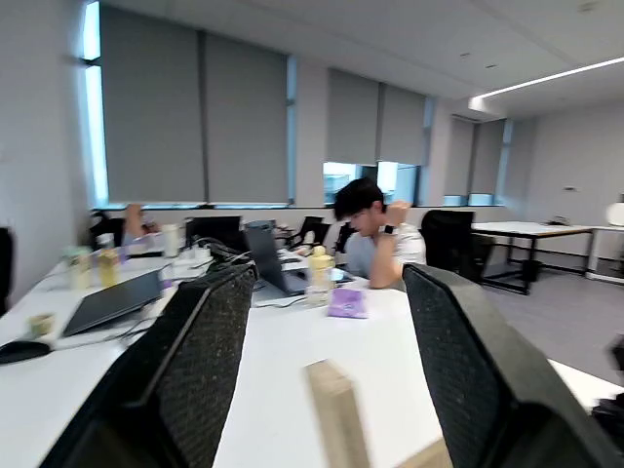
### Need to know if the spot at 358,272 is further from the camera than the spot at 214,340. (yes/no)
Yes.

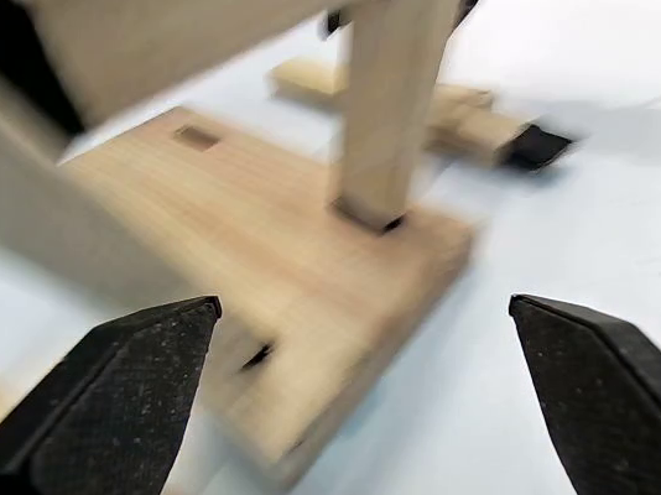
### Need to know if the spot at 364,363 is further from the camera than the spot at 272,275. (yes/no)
No.

